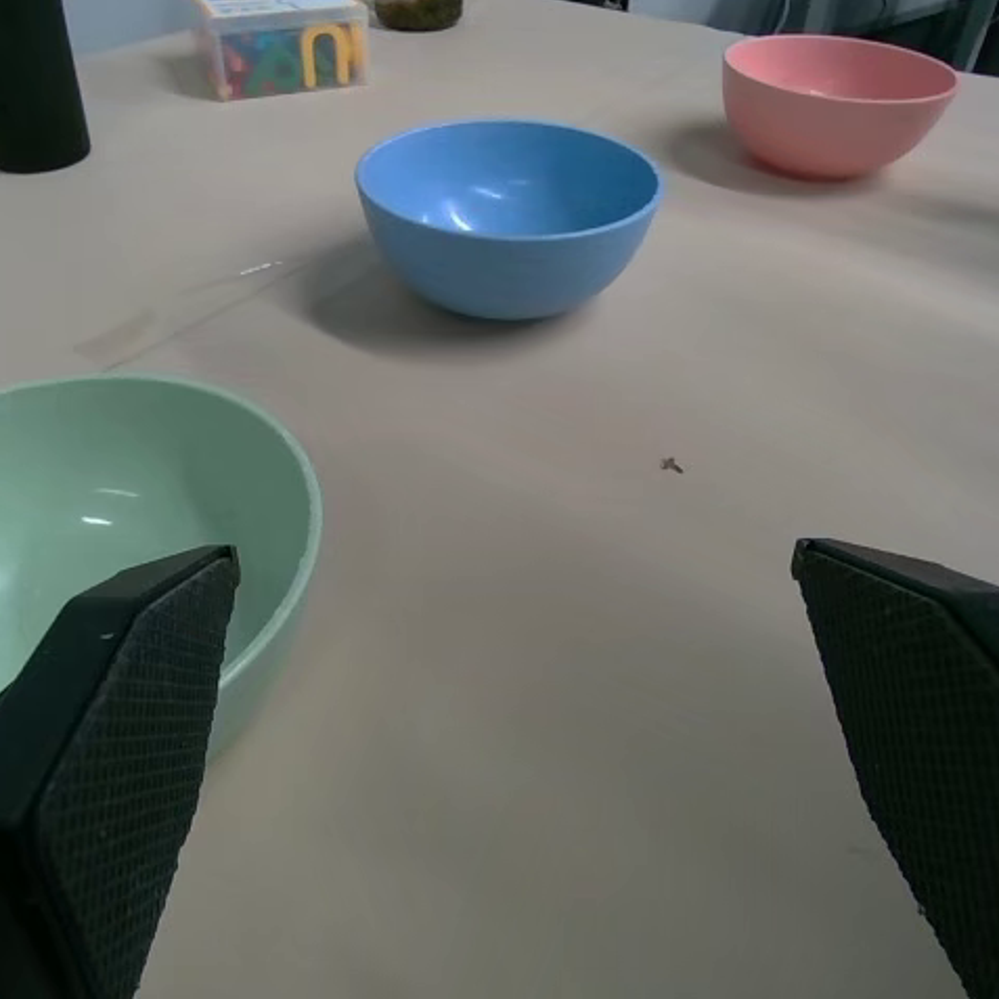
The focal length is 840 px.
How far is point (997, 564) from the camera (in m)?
0.26
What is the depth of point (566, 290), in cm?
33.6
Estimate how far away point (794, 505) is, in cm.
27.9
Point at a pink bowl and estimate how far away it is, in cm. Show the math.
Pixel: (845, 103)
Opposite edges: (723, 96), (935, 119)
Apparent size = sqrt((935 - 723)^2 + (119 - 96)^2) = 213 px
Real size: about 11.2 cm
Depth = focal length * real size / apparent size = 840 * 11.2 / 213 = 44.2 cm
